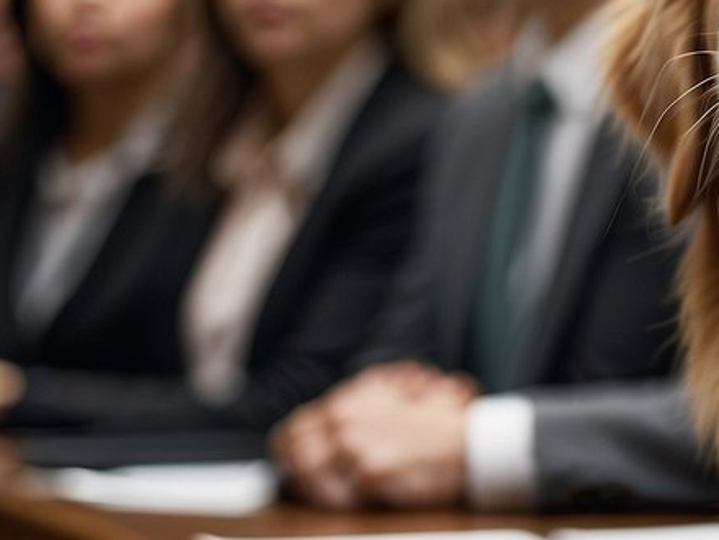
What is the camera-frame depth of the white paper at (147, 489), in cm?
235.7
